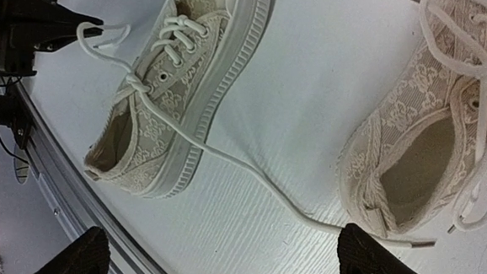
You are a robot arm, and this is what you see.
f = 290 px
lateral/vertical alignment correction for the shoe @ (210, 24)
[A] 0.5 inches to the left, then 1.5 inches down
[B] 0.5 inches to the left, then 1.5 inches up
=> [B]
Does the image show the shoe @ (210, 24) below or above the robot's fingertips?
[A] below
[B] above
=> [B]
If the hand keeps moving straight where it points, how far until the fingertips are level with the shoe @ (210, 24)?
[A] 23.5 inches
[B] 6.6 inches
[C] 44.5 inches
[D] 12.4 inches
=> [B]
